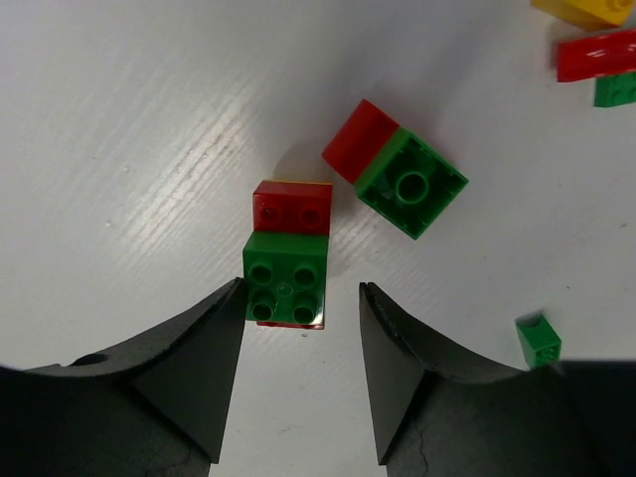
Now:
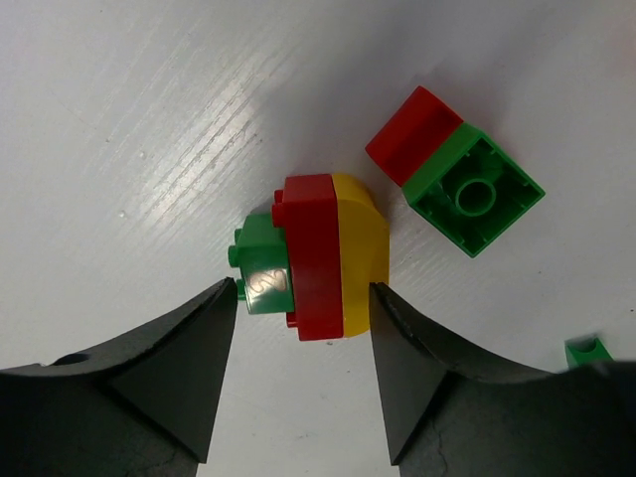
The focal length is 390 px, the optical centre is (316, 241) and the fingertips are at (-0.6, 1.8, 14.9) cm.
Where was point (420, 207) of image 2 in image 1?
[367, 198]
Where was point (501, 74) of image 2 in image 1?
[431, 86]
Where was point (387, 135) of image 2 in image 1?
[338, 142]
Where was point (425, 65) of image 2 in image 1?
[369, 82]
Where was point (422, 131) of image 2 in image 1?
[367, 136]
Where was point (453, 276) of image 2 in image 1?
[408, 264]
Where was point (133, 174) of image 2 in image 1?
[118, 187]
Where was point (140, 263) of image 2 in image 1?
[126, 269]
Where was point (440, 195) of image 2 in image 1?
[386, 189]
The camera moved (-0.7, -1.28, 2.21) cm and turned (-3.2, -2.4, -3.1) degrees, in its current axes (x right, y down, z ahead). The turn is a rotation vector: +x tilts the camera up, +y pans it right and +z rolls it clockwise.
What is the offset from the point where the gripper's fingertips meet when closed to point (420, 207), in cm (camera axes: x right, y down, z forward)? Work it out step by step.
Match in image 1: (367, 198)
Lens distortion: small
Without the rotation = (367, 198) rotated by (3.2, 2.4, 3.1) degrees = (387, 179)
Parallax in x = 387 - 420 = -33 px
Pixels from centre = 387 - 316 = 71 px
Depth = (focal length * move right - pixels from centre * move ahead) / parallax = (390 * (-0.7) - 71 * 2.21) / (-33) = (-273 - 156.91) / (-33) = -429.91 / (-33) = 13.0 cm
Right of the camera = (x - centre x) * depth / focal length = (420 - 316) * 13.0 / 390 = 3.5 cm
Down from the camera = (y - centre y) * depth / focal length = (207 - 241) * 13.0 / 390 = -1.1 cm
From the fingertips = (right, down, depth) - fingertips = (3.5, -1.1, 13.0) - (-0.6, 1.8, 14.9) = (4.1, -2.9, -1.9) cm
Between the fingers? no
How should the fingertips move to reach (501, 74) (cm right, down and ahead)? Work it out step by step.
Match in image 1: (431, 86)
Lens distortion: small
Without the rotation = (431, 86) rotated by (3.2, 2.4, 3.1) degrees = (461, 65)
Parallax in x = 461 - 501 = -40 px
Pixels from centre = 461 - 316 = 145 px
Depth = (focal length * move right - pixels from centre * move ahead) / parallax = (390 * (-0.7) - 145 * 2.21) / (-40) = (-273 - 320.45) / (-40) = -593.45 / (-40) = 14.8 cm
Right of the camera = (x - centre x) * depth / focal length = (501 - 316) * 14.8 / 390 = 7.0 cm
Down from the camera = (y - centre y) * depth / focal length = (74 - 241) * 14.8 / 390 = -6.3 cm
From the fingertips = (right, down, depth) - fingertips = (7.0, -6.3, 14.8) - (-0.6, 1.8, 14.9) = (7.6, -8.1, -0.1) cm
Between the fingers? no
